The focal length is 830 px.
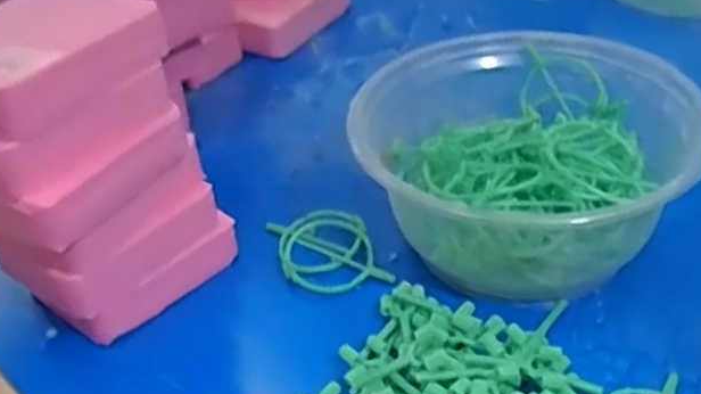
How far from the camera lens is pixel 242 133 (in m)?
0.43

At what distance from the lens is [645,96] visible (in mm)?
341

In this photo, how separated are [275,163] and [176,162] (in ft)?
0.32

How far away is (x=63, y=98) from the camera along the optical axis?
266 millimetres

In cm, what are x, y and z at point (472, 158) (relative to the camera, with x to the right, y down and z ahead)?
(4.5, -1.4, 30.5)

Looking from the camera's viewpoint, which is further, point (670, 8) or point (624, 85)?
point (670, 8)

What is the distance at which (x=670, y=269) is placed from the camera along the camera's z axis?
0.32 m

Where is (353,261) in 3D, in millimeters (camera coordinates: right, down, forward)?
(1, 26, 339)

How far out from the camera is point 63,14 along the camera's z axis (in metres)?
0.29

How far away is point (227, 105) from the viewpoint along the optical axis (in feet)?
1.51

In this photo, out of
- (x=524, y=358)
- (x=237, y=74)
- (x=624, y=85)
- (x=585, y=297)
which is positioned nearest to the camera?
(x=524, y=358)

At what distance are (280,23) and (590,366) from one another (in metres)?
0.29

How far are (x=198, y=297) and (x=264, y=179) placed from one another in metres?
0.08

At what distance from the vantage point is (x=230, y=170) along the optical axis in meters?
0.41

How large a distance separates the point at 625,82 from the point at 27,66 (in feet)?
0.77

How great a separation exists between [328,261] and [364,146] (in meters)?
0.05

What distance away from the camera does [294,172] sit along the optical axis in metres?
0.40

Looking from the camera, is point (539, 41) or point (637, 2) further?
point (637, 2)

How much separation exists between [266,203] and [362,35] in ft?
0.58

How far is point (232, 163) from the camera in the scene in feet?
1.35

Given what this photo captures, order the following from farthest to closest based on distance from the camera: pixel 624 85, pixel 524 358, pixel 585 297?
pixel 624 85
pixel 585 297
pixel 524 358

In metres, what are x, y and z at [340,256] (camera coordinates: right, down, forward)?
(-0.004, 0.025, 0.341)

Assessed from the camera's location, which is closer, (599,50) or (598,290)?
(598,290)
